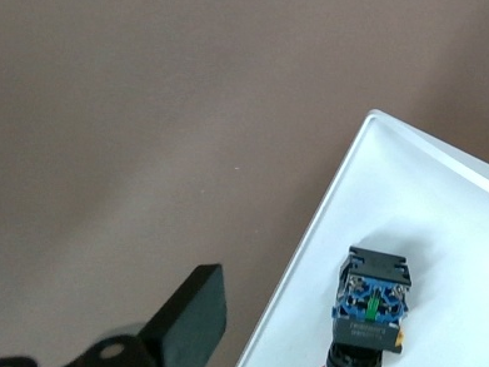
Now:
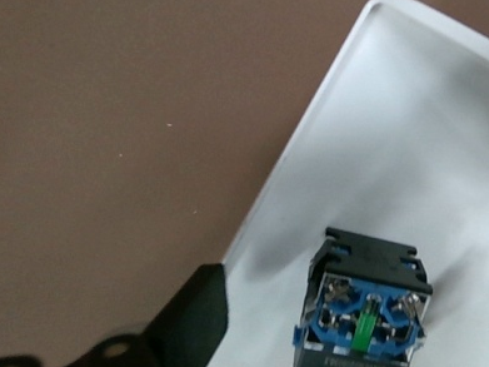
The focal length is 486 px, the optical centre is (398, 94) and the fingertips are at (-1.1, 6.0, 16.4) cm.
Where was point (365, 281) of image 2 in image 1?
[372, 278]
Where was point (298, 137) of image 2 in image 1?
[333, 193]
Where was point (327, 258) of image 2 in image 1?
[349, 265]
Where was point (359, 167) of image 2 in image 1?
[369, 210]
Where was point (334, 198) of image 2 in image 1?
[357, 228]
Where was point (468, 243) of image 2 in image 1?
[439, 254]
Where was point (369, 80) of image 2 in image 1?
[373, 160]
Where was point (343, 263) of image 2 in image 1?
[359, 268]
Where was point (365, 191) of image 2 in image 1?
[375, 223]
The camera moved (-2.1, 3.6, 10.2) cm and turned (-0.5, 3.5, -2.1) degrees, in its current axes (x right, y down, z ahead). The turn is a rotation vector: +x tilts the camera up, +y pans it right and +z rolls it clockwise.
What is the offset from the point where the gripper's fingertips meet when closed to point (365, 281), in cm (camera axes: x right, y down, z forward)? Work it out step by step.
Same point in image 1: (372, 278)
Lens distortion: small
With the camera's turn undone = (372, 278) rotated by (0.5, -3.5, 2.1) degrees = (336, 273)
Parallax in x = 336 - 365 = -29 px
Pixels from centre = 336 - 398 = -62 px
Depth = (focal length × move right - pixels from centre × move ahead) / parallax = (486 × (-2.1) - (-62) × 10.2) / (-29) = (-1020.6 - (-632.4)) / (-29) = -388.2 / (-29) = 13.4 cm
Right of the camera = (x - centre x) × depth / focal length = (365 - 398) × 13.4 / 486 = -0.9 cm
Down from the camera = (y - centre y) × depth / focal length = (281 - 94) × 13.4 / 486 = 5.2 cm
From the fingertips = (right, down, depth) - fingertips = (-0.9, 5.2, 13.4) - (-1.1, 6.0, 16.4) = (0.2, -0.8, -3.0) cm
Between the fingers? maybe
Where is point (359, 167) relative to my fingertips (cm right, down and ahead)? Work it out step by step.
Same point in image 1: (369, 210)
Lens distortion: small, but the parallax is too slight for a reliable depth
Depth by eye ≈ 15.3 cm
Right of the camera = (x - centre x) × depth / focal length = (359 - 398) × 15.3 / 486 = -1.2 cm
Down from the camera = (y - centre y) × depth / focal length = (167 - 94) × 15.3 / 486 = 2.3 cm
From the fingertips = (right, down, depth) - fingertips = (-1.2, 2.3, 15.3) - (-1.1, 6.0, 16.4) = (-0.1, -3.7, -1.1) cm
Between the fingers? no
